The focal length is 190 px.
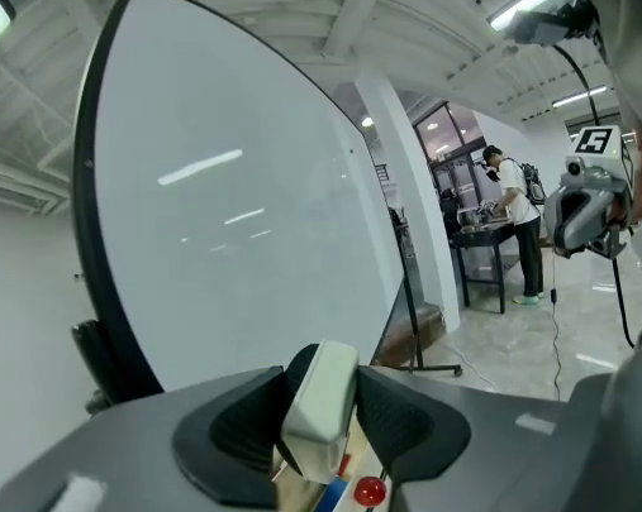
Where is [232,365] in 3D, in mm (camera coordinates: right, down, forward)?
(-89, 109, 162)

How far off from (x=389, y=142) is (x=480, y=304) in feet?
6.550

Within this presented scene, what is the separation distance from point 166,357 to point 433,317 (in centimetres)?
186.7

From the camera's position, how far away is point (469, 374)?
102.7 cm

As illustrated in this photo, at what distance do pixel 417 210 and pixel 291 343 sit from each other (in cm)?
166.6

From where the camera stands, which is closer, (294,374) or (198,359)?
(294,374)

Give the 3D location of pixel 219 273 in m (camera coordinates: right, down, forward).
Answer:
(-0.103, 0.017, 0.180)

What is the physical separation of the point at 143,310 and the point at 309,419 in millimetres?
145

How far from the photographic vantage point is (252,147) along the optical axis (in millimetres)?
261

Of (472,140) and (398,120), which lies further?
(472,140)

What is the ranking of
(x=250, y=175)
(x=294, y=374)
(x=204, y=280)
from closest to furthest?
(x=294, y=374), (x=204, y=280), (x=250, y=175)

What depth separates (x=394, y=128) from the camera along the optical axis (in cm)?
146.1

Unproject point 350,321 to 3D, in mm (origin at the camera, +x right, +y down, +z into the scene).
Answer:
(63, 141, 392)

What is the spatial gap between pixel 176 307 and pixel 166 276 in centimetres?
2.8

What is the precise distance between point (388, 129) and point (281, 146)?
166.1cm

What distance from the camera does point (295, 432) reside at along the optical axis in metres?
0.059

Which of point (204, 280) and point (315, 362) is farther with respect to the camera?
point (204, 280)

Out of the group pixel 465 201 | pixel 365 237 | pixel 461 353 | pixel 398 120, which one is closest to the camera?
pixel 365 237

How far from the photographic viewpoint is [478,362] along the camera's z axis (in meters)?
1.096

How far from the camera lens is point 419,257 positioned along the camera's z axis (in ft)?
5.503

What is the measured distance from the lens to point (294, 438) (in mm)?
59

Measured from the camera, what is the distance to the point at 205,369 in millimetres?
139

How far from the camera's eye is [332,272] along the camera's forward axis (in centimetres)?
37.8
